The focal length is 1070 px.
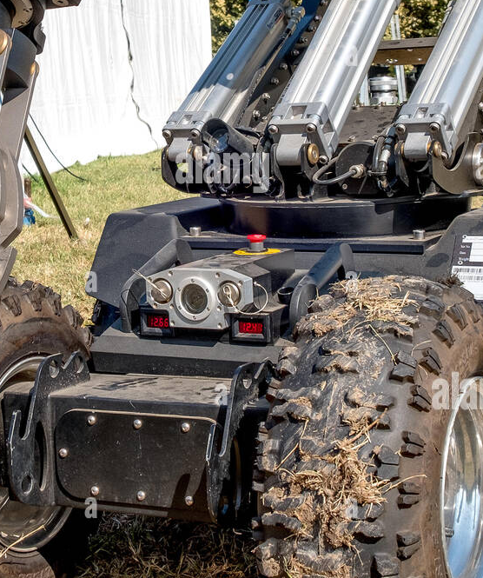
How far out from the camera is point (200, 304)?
131 inches

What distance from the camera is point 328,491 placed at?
2.57 m

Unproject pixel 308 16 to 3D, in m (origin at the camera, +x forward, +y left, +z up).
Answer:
(4.36, -0.28, 1.13)

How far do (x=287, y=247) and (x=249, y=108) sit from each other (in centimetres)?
67

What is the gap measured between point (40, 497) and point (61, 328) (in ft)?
2.00

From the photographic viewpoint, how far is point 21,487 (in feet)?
10.4

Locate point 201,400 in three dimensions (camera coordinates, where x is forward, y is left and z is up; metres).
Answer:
(3.04, 0.11, -0.31)

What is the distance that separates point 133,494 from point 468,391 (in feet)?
3.23

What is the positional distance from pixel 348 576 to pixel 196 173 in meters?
1.83

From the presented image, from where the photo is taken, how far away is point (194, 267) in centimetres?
340

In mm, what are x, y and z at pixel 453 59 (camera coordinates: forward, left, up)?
(3910, -785, 847)

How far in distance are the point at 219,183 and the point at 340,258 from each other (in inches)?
26.0

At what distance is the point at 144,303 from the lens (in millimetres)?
3531

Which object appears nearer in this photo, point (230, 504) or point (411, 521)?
point (411, 521)

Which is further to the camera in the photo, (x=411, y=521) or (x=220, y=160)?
(x=220, y=160)

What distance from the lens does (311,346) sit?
9.26ft

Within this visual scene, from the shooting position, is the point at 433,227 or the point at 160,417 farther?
the point at 433,227

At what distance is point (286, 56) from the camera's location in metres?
4.29

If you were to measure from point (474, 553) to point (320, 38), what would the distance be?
6.15ft

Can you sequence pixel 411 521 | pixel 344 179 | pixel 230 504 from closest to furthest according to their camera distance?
pixel 411 521, pixel 230 504, pixel 344 179

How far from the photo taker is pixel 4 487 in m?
3.39

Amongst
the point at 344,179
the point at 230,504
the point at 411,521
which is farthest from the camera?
the point at 344,179

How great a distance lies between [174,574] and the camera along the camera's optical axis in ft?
12.2
